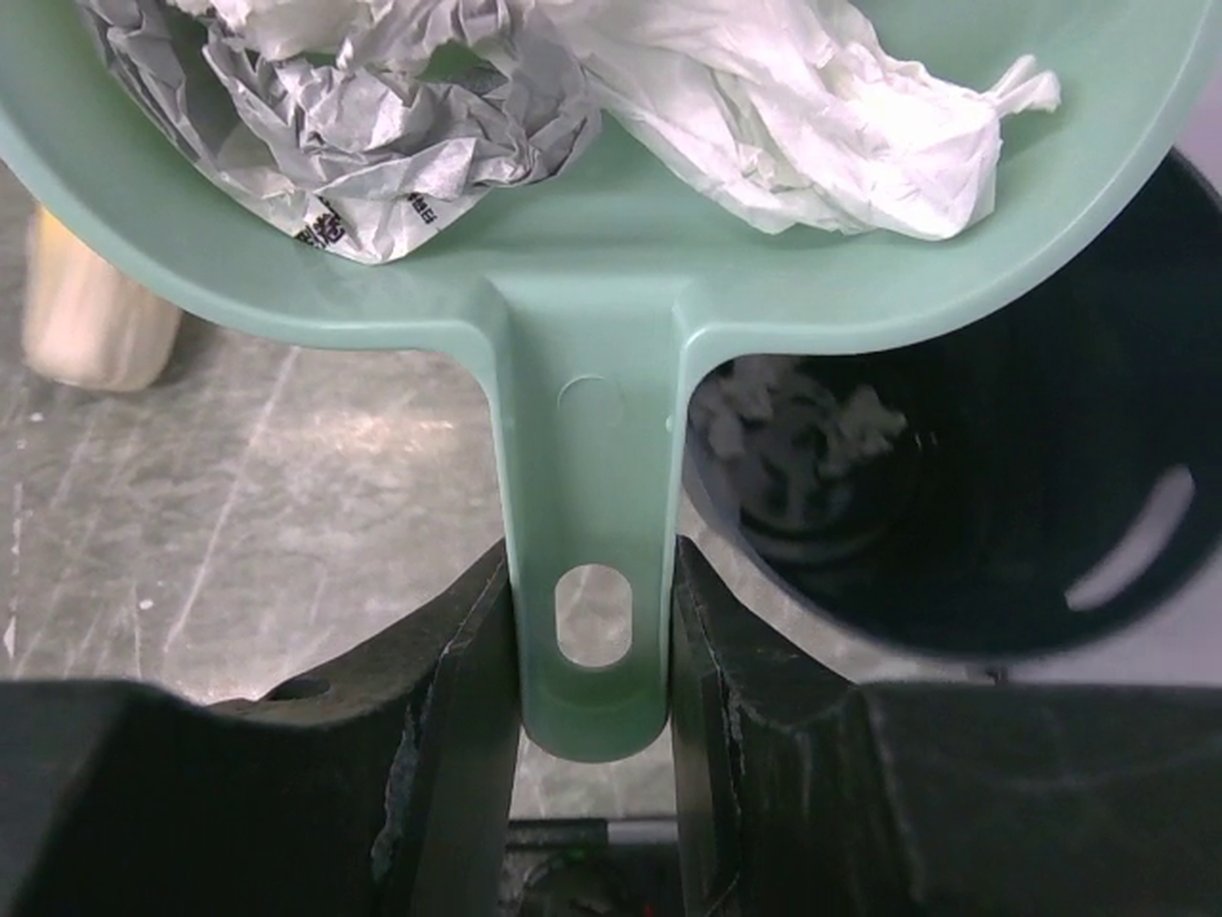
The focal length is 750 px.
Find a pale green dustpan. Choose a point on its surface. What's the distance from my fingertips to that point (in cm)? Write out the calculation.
Where the fingertips would meet: pixel (598, 548), depth: about 14.9 cm
Pale green dustpan: pixel (592, 291), depth: about 10.4 cm
Forward = object depth - fingertip depth = 10.4 - 14.9 = -4.5 cm
Right of the fingertips: about 0.1 cm
Down from the fingertips: about -4.1 cm
Total distance = sqrt(forward^2 + right^2 + down^2) = sqrt((-4.5)^2 + 0.1^2 + (-4.1)^2) = 6.1 cm
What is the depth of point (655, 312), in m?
0.104
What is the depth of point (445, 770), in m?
0.073
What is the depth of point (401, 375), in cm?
48.2
